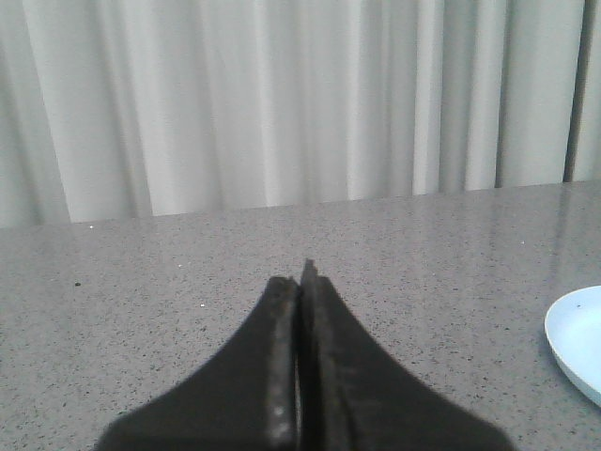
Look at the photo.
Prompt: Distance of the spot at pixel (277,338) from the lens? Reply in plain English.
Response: The spot at pixel (277,338) appears at a camera distance of 8.5 cm.

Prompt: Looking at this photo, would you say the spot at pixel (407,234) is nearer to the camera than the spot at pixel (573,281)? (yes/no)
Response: No.

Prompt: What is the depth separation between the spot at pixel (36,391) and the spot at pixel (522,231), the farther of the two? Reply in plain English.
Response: The spot at pixel (522,231) sits deeper in the scene than the spot at pixel (36,391), by 22.7 cm.

